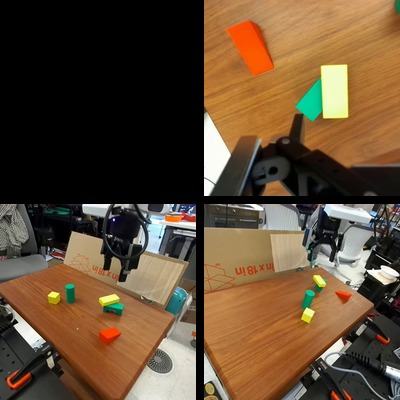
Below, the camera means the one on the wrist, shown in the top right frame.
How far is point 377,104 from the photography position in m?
0.259

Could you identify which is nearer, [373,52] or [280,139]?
[280,139]

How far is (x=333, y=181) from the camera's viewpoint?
74mm

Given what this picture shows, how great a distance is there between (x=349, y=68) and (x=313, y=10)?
0.280ft

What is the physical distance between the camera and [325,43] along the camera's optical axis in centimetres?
25.6

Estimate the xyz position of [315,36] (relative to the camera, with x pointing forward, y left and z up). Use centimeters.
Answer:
(25.6, -1.8, 7.9)

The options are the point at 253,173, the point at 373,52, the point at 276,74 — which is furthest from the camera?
the point at 276,74

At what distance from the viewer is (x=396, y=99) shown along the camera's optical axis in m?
0.253

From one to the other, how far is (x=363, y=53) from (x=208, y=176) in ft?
3.967

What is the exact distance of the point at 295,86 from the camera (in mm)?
274

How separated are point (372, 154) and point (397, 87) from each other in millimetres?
101

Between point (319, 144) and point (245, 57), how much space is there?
154 mm

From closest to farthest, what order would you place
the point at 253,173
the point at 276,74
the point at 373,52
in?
the point at 253,173 → the point at 373,52 → the point at 276,74

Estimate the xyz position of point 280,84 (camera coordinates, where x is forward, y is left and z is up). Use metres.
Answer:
(0.277, 0.029, 0.019)

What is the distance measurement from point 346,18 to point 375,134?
159 mm

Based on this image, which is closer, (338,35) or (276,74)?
(338,35)

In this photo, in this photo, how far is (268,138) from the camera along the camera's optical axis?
29.5 cm

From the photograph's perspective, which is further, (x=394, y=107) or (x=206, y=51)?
(x=206, y=51)

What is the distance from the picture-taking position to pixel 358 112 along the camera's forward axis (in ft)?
0.871

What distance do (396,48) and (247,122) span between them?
22.5cm

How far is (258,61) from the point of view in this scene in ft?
0.872

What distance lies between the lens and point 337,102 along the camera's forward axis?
225mm

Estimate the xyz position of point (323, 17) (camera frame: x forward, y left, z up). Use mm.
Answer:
(250, -28, 101)
